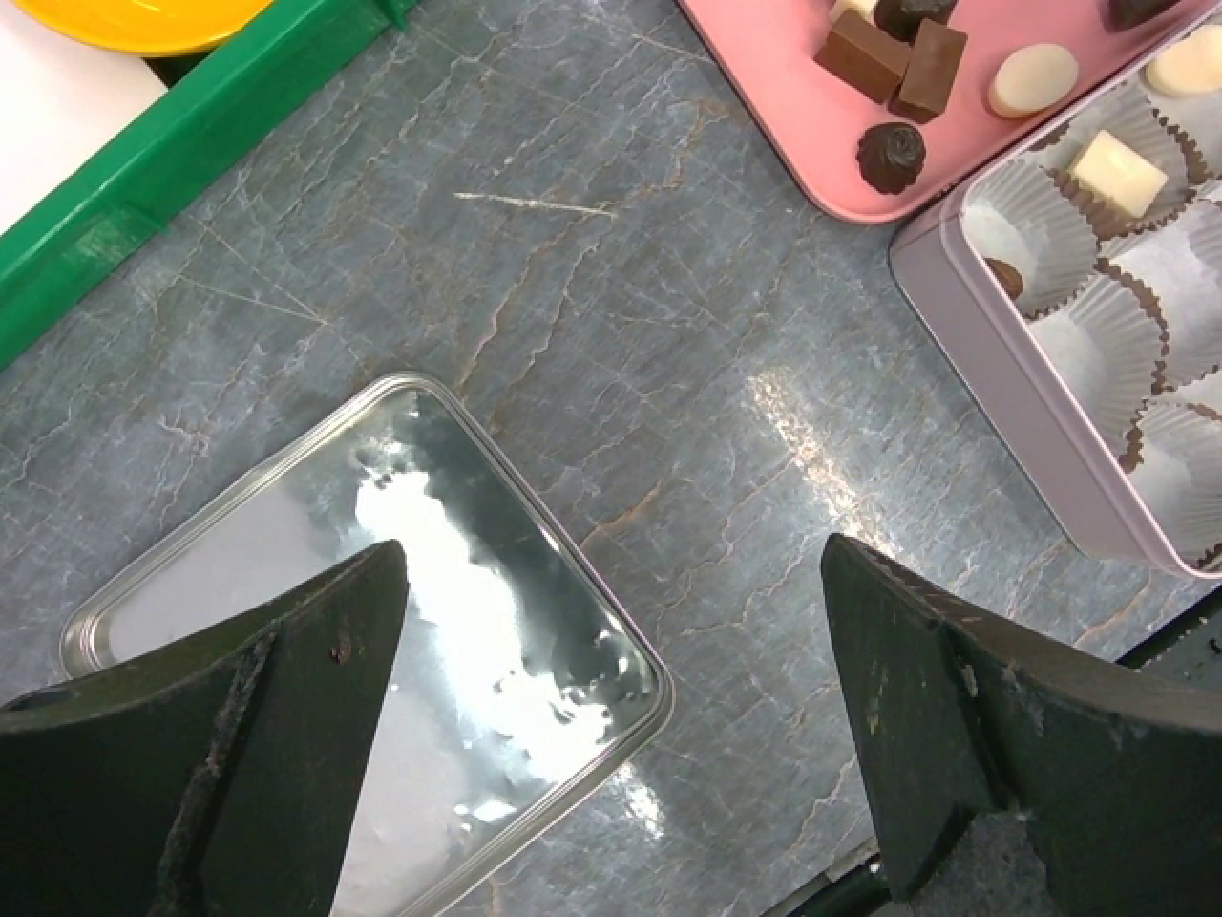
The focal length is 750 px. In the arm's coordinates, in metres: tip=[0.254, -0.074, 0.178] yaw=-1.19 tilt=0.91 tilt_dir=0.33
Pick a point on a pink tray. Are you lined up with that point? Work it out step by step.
Pink tray: pixel (766, 42)
Spot straight below the gripper: (595, 516)
Error right in the image ~ 0.073 m
Error up in the image ~ 0.202 m
Image right, in the arm's axes = (cos(yaw), sin(yaw)) = (cos(-1.19), sin(-1.19)) = (0.372, -0.928)
Image up, in the arm's axes = (-sin(yaw), cos(yaw)) = (0.928, 0.372)
Move = error right * image right + error up * image up = 0.073 * (0.372, -0.928) + 0.202 * (0.928, 0.372) = (0.215, 0.007) m
Goal = tip + move = (0.254, -0.074) + (0.215, 0.007) = (0.469, -0.067) m
Length of the move = sqrt(0.215**2 + 0.007**2) = 0.215 m
Lined up (within 0.02 m)? 0.215 >= 0.02, so no
